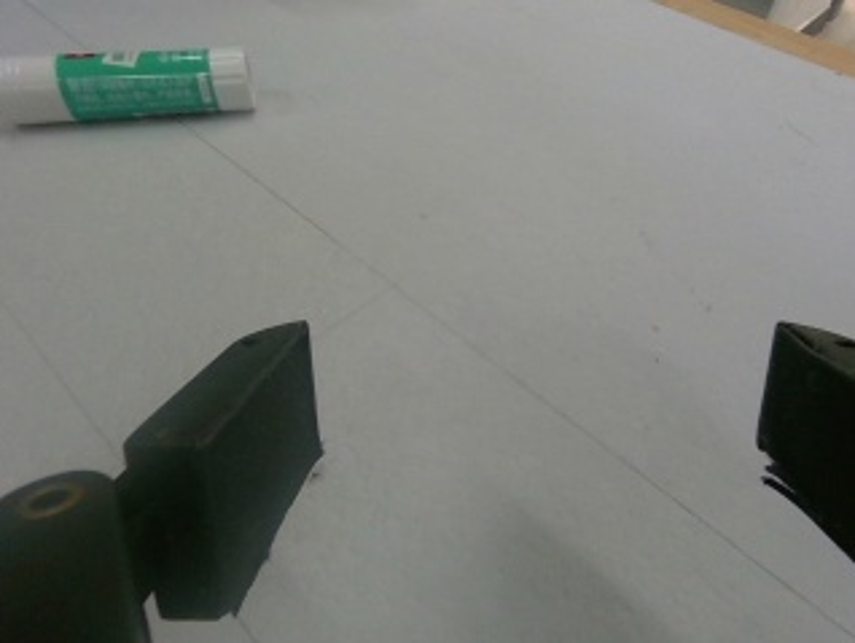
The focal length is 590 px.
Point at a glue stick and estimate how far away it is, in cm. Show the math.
Location: (184, 82)
Endpoints: (116, 52), (119, 116)
Size in pixels = √((119 - 116)² + (116 - 52)²) = 64 px
Real size ≈ 2.5 cm
Depth = focal length × real size / size in pixels = 590 × 2.5 / 64 = 23.0 cm
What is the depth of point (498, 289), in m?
0.20
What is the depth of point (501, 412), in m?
0.17
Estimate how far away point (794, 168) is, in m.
0.27
